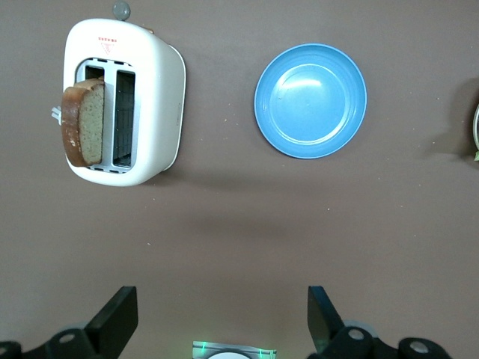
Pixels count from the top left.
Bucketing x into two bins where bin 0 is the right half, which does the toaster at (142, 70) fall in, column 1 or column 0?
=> Column 1.
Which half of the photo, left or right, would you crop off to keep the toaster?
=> Right.
